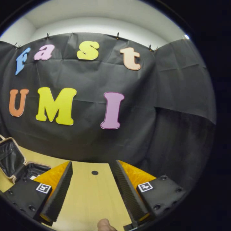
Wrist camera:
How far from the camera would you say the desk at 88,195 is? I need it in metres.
I'd estimate 0.436 metres.
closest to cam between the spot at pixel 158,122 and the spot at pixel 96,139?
The spot at pixel 96,139, it seems.
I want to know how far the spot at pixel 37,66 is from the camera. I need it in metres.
0.648 metres, roughly.
